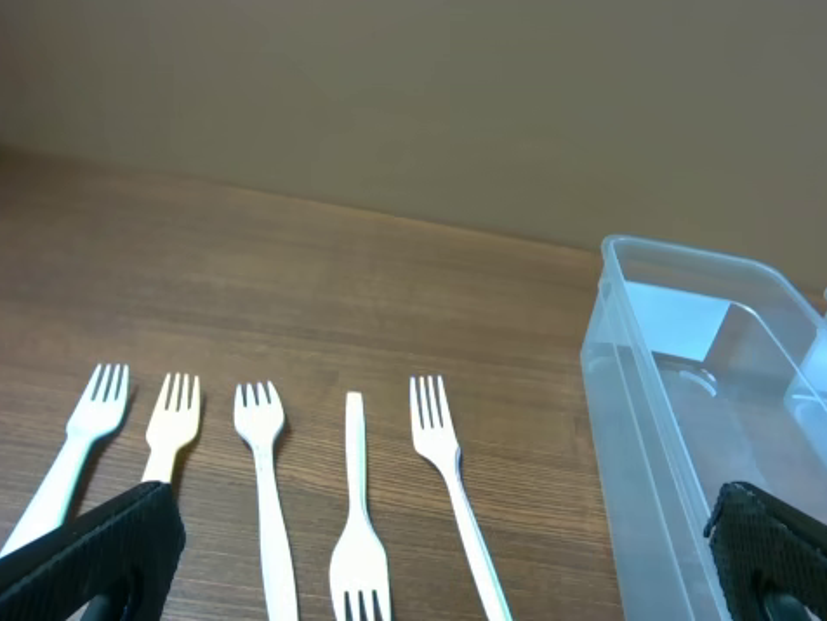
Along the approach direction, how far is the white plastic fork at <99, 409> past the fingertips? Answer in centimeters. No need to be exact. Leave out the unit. 19
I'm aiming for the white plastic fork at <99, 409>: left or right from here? left
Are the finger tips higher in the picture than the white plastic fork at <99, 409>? no
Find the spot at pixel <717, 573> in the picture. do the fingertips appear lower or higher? higher
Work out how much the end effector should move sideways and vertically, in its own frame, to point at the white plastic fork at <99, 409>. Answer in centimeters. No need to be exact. left: 20; down: 12
